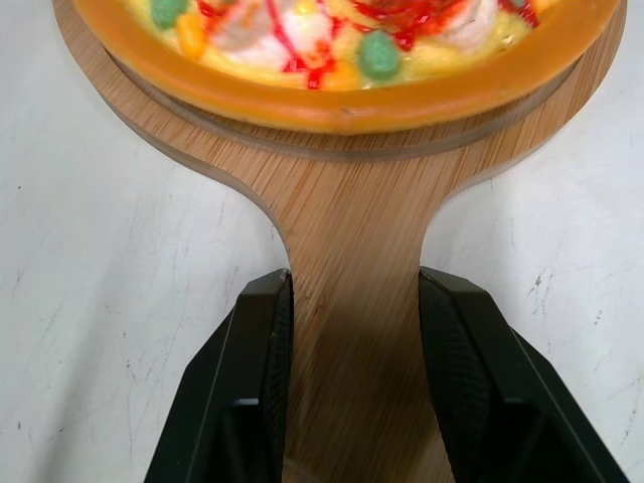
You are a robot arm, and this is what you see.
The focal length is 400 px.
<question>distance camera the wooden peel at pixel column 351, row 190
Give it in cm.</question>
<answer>About 10.3 cm</answer>
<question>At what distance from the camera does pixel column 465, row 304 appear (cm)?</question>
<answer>About 7.4 cm</answer>
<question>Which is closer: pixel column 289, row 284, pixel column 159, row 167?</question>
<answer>Pixel column 289, row 284</answer>
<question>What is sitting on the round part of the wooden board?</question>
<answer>A pizza that looks like a toy</answer>
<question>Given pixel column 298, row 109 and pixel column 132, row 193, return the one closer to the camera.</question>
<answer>Pixel column 298, row 109</answer>
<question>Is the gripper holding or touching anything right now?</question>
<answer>Its two black jaws are on either side of the wooden board's handle, though it's hard to tell whether they are squeezing it.</answer>
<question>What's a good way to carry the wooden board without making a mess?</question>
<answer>Keep it level and move it slowly so nothing slides off.</answer>
